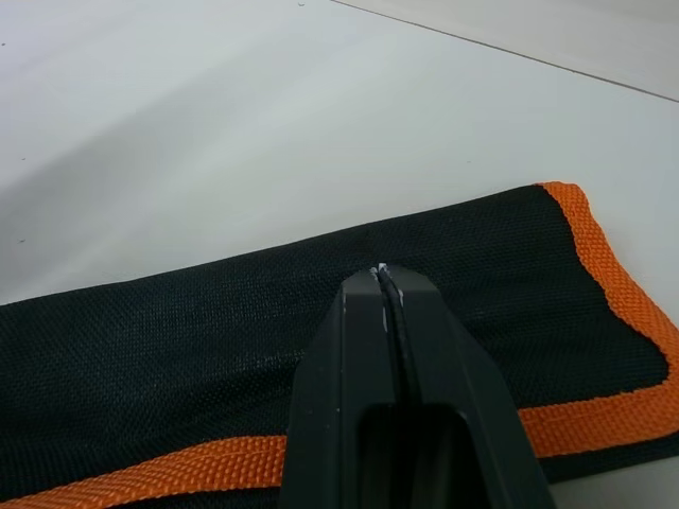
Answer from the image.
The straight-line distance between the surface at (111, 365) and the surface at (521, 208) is 0.116 meters.
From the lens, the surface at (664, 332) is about 0.091 meters away.
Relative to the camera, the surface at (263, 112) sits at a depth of 0.187 meters.
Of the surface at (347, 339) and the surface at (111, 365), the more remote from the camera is the surface at (111, 365).
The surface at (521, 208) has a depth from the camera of 0.119 meters.
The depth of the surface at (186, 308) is 0.110 meters.
